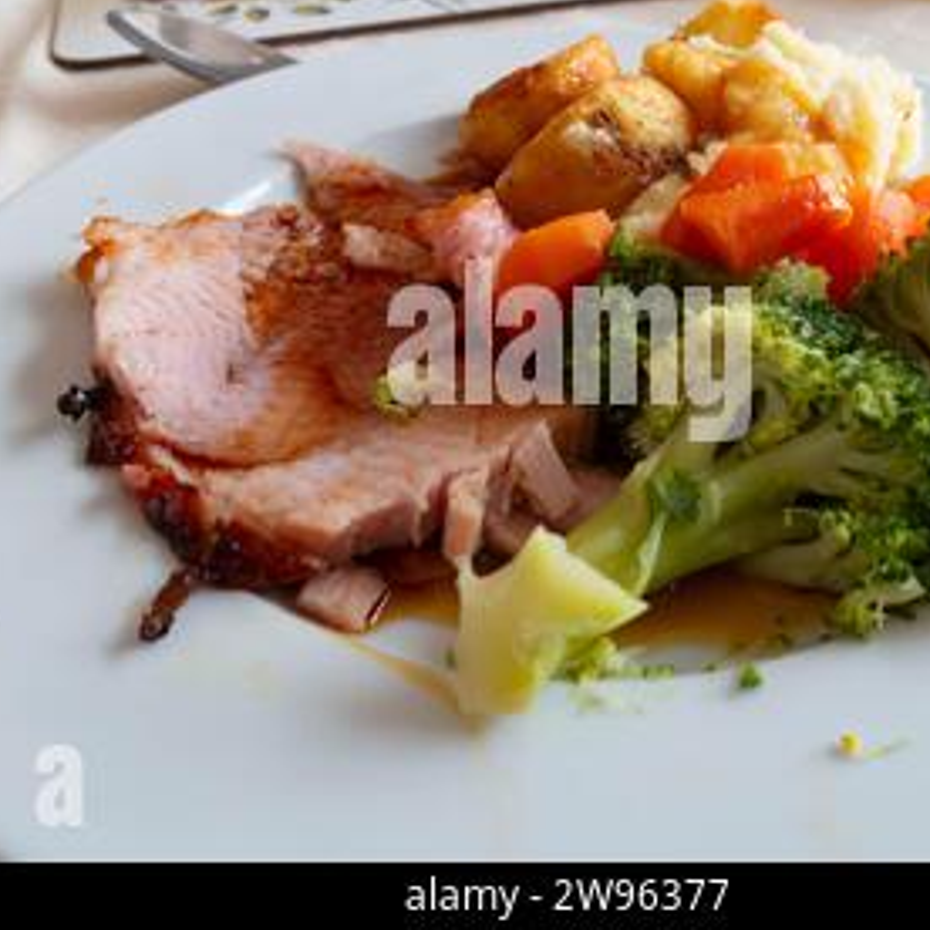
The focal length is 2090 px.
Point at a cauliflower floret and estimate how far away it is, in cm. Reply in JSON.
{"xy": [790, 89], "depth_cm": 47.0}
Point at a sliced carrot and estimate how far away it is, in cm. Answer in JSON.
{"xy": [759, 220], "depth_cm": 42.6}
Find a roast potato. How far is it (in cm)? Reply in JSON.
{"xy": [598, 153], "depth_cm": 46.5}
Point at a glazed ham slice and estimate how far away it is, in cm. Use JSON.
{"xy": [281, 406], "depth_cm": 42.9}
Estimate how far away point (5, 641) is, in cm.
36.7
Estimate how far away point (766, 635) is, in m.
0.39
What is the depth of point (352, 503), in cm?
39.8
